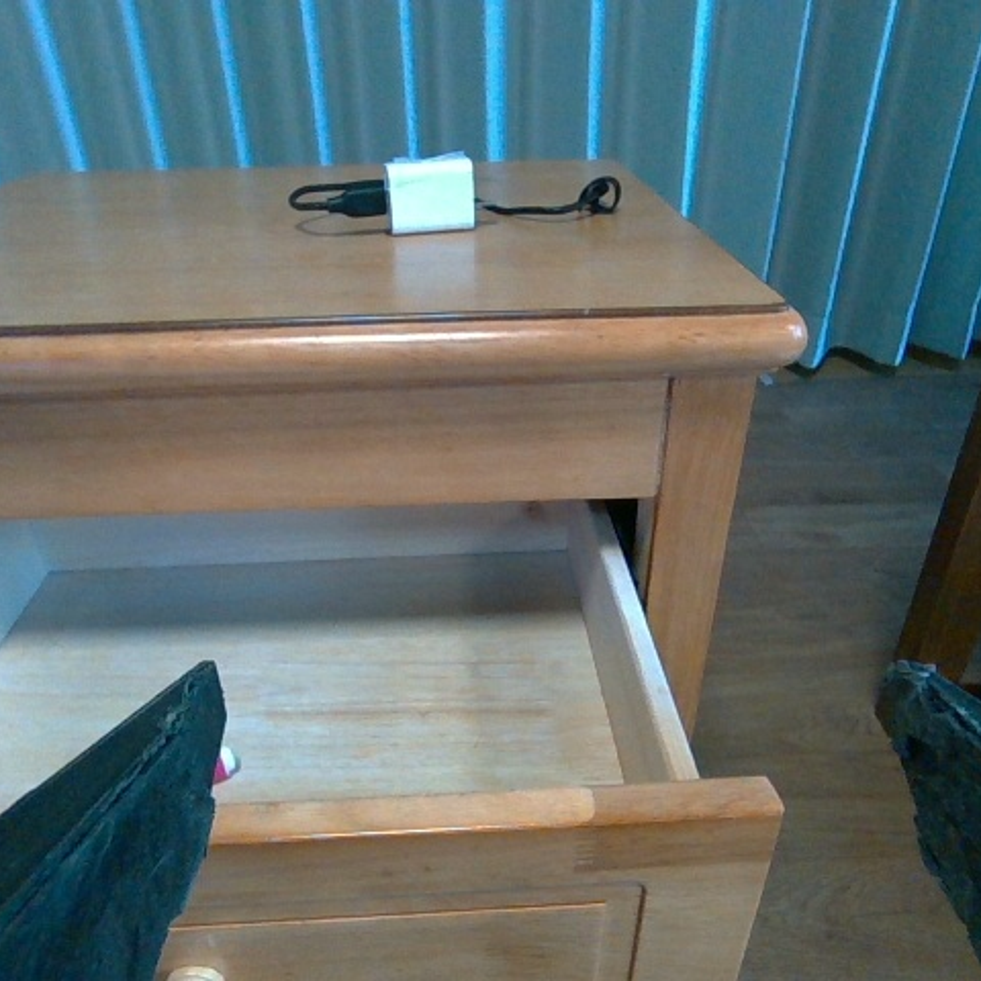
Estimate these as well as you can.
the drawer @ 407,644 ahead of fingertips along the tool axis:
28 cm
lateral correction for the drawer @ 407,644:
Left
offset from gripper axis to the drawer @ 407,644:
Left 5 cm and down 23 cm
